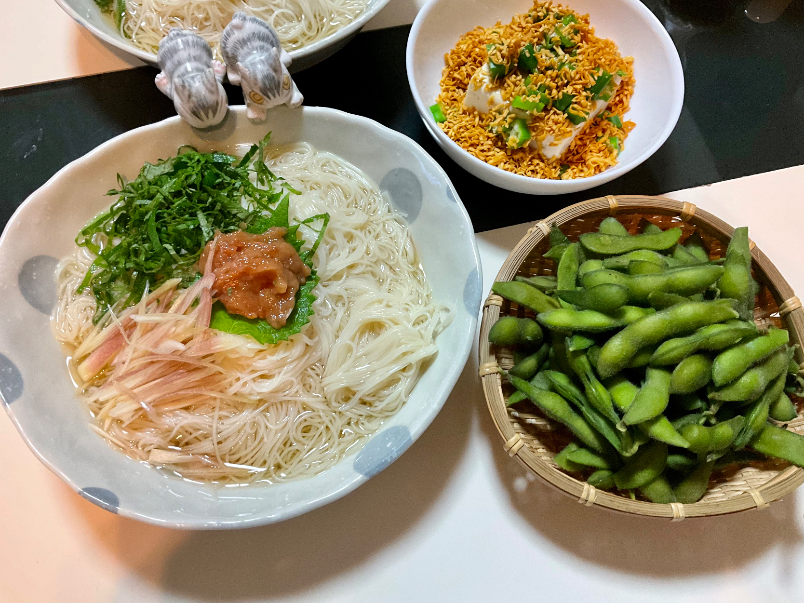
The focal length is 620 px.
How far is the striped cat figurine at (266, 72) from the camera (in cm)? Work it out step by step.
Endpoints: (237, 12), (274, 105)
Real size: about 5.2 cm
Apparent size = sqrt((274 - 237)^2 + (105 - 12)^2) = 100 px
Distance = focal length * real size / apparent size = 620 * 5.2 / 100 = 32.2 cm
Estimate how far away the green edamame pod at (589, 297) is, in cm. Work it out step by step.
Endpoints: (557, 295), (629, 295)
Real size: about 3.3 cm
Apparent size = 629 - 557 = 72 px
Distance = focal length * real size / apparent size = 620 * 3.3 / 72 = 28.4 cm
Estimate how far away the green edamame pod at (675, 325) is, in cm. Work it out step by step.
Endpoints: (597, 363), (728, 301)
Real size: about 6.6 cm
Apparent size = sqrt((728 - 597)^2 + (363 - 301)^2) = 145 px
Distance = focal length * real size / apparent size = 620 * 6.6 / 145 = 28.2 cm
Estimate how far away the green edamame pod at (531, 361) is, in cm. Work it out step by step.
Endpoints: (510, 374), (548, 344)
Real size: about 2.4 cm
Apparent size = sqrt((548 - 510)^2 + (374 - 344)^2) = 48 px
Distance = focal length * real size / apparent size = 620 * 2.4 / 48 = 31.0 cm
